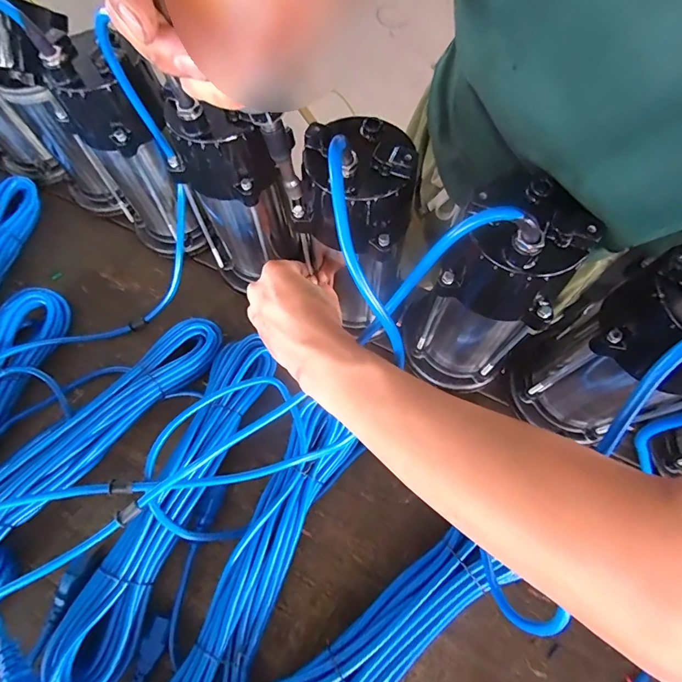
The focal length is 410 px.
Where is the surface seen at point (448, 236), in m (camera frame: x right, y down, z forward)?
(0.065, -0.063, 0.246)

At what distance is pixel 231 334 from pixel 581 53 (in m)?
0.425

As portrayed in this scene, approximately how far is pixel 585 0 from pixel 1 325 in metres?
0.584

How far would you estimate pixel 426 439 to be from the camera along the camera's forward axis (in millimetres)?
228

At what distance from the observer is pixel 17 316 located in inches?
18.28

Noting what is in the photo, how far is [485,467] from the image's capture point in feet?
0.662

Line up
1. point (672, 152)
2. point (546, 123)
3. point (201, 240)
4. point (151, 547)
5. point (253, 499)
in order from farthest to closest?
point (201, 240) → point (253, 499) → point (151, 547) → point (546, 123) → point (672, 152)

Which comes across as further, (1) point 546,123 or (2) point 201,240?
(2) point 201,240

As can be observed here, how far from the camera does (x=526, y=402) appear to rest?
0.432 m

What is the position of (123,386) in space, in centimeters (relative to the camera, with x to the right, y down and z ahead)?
(-22.9, 4.8, 42.6)

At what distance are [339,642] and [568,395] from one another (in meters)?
0.306

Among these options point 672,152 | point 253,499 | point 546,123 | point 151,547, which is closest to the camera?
point 672,152

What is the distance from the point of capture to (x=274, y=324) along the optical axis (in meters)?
0.332

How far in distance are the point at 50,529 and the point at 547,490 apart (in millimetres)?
487

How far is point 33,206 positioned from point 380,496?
1.919 feet

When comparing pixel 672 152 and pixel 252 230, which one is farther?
pixel 252 230

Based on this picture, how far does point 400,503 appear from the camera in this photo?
42.5cm

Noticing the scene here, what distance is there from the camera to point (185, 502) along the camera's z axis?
1.288ft

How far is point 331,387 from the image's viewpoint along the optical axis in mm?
286

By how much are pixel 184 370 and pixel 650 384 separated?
0.417 m

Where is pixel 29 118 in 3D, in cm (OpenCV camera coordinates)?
(-41.5, -29.6, 54.0)

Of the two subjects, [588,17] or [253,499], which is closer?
[588,17]

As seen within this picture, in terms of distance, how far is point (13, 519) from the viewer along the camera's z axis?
37.3cm
